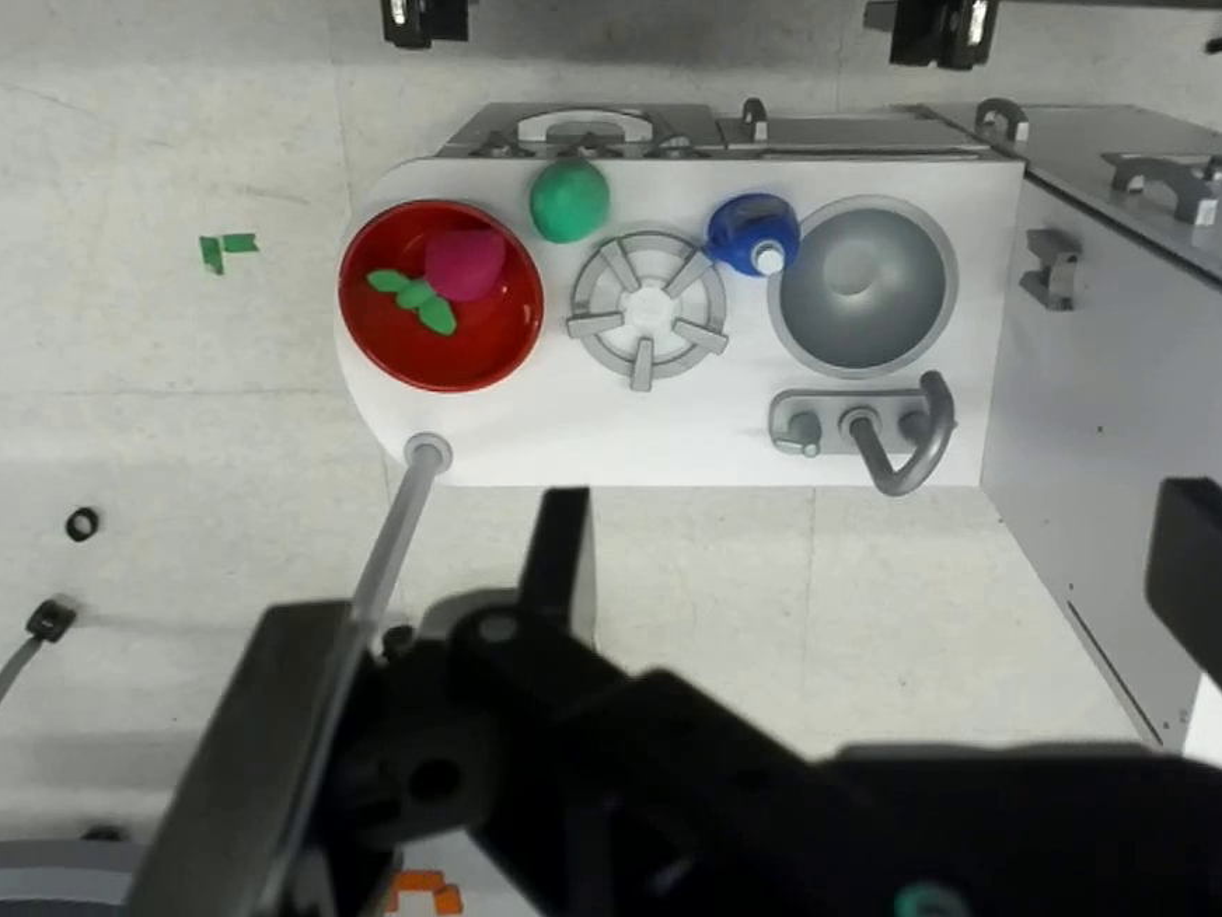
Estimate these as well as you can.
Question: If the photo were mistakenly rotated 180 degrees and then flipped left-to-right, which side of centre would the bowl located at (412, 358) be on, right or left?
A) right
B) left
Answer: B)

Question: In a left-to-right mirrored copy of this picture, which half holds the pole located at (401, 516): left or right?
A) right
B) left
Answer: A)

Question: Reading the picture downward from its upper edge, which comes last, the ball located at (571, 199) or the pole located at (401, 516)?
A) the pole
B) the ball
Answer: A)

Question: Would a sleeve tailored to the ball located at (571, 199) be too loose on the bowl located at (412, 358)?
A) no
B) yes
Answer: A)

Question: Turn the image upside down: which of the pole located at (401, 516) or the ball located at (571, 199) would now appear higher?
A) the ball
B) the pole
Answer: B)

